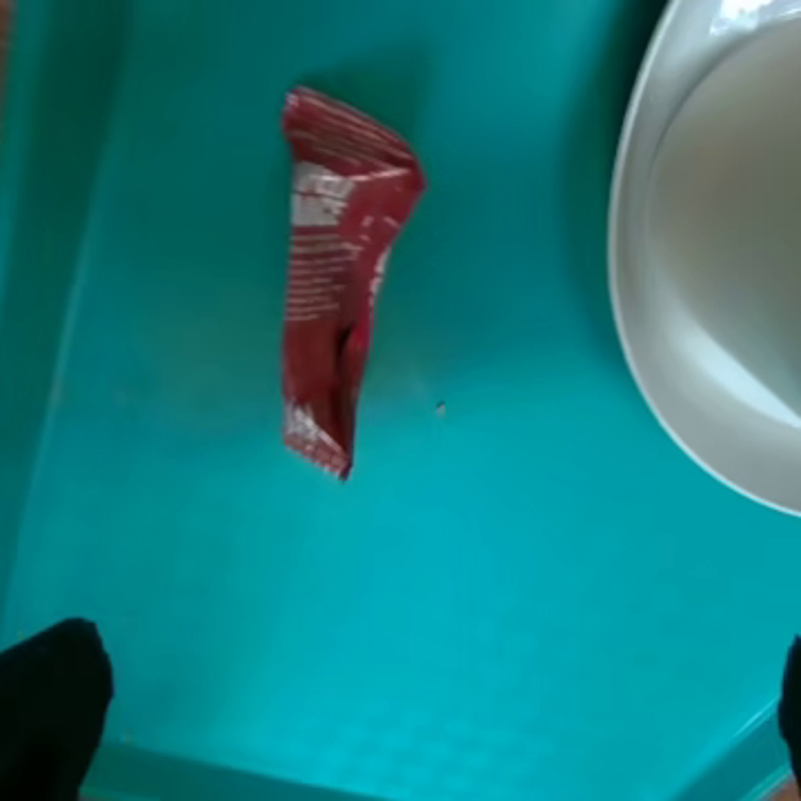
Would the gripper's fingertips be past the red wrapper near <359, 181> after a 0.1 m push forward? yep
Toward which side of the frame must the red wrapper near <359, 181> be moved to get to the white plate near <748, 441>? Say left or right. right
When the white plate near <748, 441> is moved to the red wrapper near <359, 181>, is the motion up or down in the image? up
